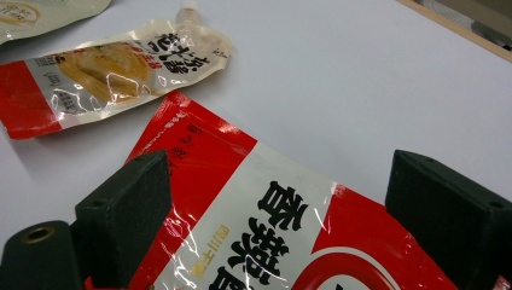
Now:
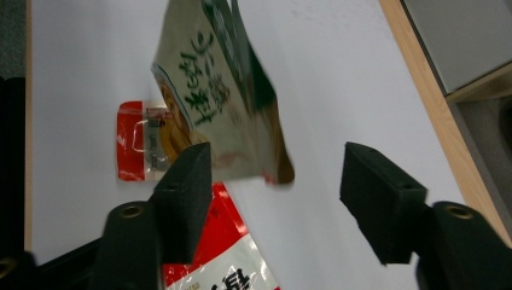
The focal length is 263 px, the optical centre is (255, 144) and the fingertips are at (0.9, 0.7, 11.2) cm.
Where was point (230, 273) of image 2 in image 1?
[264, 192]
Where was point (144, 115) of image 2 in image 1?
[27, 61]
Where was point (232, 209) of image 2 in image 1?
[205, 114]
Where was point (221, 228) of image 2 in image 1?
[215, 144]
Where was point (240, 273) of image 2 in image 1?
[278, 186]
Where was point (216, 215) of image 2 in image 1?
[199, 132]
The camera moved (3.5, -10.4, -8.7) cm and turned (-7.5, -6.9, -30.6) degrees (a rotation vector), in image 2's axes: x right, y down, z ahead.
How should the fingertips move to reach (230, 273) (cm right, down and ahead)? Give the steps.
In image 1: (264, 192)
Lens distortion: small
Without the rotation = (264, 192) rotated by (7.5, 6.9, 30.6) degrees = (278, 165)
Disparity in y = 165 - 273 = -108 px
Pixels from centre = 165 - 144 = 21 px
Depth = (focal length * move down - pixels from centre * move ahead) / disparity = (263 * (-10.4) - 21 * (-8.7)) / (-108) = (-2735.2 - (-182.7)) / (-108) = -2552.5 / (-108) = 23.6 cm
Right of the camera = (x - centre x) * depth / focal length = (230 - 255) * 23.6 / 263 = -2.2 cm
Down from the camera = (y - centre y) * depth / focal length = (273 - 144) * 23.6 / 263 = 11.6 cm
Offset = (right, down, depth) - fingertips = (-2.2, 11.6, 23.6) - (0.9, 0.7, 11.2) = (-3.1, 10.9, 12.4) cm
Would the fingertips close on that exact spot? no
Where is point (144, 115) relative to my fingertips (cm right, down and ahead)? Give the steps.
In image 1: (27, 61)
Lens distortion: small
Without the rotation = (27, 61) rotated by (7.5, 6.9, 30.6) degrees = (141, -67)
Disparity in y = -67 - 115 = -182 px
Pixels from centre = -67 - 144 = -211 px
Depth = (focal length * move down - pixels from centre * move ahead) / disparity = (263 * (-10.4) - (-211) * (-8.7)) / (-182) = (-2735.2 - 1835.7) / (-182) = -4570.9 / (-182) = 25.1 cm
Right of the camera = (x - centre x) * depth / focal length = (144 - 255) * 25.1 / 263 = -10.6 cm
Down from the camera = (y - centre y) * depth / focal length = (115 - 144) * 25.1 / 263 = -2.8 cm
Offset = (right, down, depth) - fingertips = (-10.6, -2.8, 25.1) - (0.9, 0.7, 11.2) = (-11.5, -3.5, 13.9) cm
Would the fingertips close on that exact spot? no
